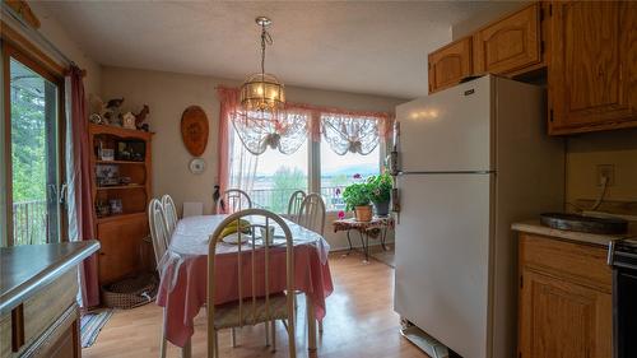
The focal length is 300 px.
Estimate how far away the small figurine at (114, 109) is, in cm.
302.9
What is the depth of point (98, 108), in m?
2.824
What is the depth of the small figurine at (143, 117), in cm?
319.9
